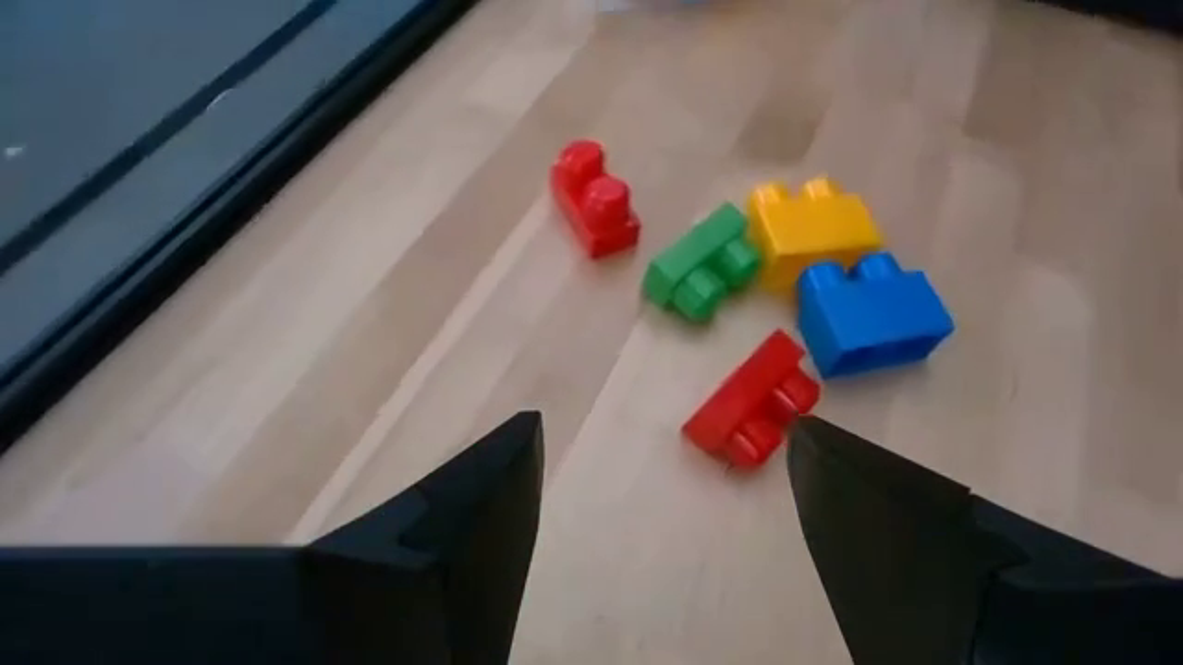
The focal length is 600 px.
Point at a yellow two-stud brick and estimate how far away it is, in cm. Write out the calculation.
Position in the image: (810, 228)
Edges: (756, 245), (861, 203)
Span in pixels = √((861 - 756)² + (245 - 203)²) = 113 px
True span ≈ 6.7 cm
Depth = focal length · true span / span in pixels = 600 · 6.7 / 113 = 35.6 cm
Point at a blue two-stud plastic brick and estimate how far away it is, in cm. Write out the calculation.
Position in the image: (877, 322)
Edges: (799, 325), (937, 299)
Span in pixels = √((937 - 799)² + (325 - 299)²) = 140 px
True span ≈ 7.0 cm
Depth = focal length · true span / span in pixels = 600 · 7.0 / 140 = 30.0 cm
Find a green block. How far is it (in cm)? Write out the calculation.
Position in the image: (708, 265)
Edges: (661, 306), (745, 231)
Span in pixels = √((745 - 661)² + (306 - 231)²) = 113 px
True span ≈ 6.3 cm
Depth = focal length · true span / span in pixels = 600 · 6.3 / 113 = 33.5 cm
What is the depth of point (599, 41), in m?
0.46
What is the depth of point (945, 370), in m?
0.33
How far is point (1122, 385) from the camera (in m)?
0.32
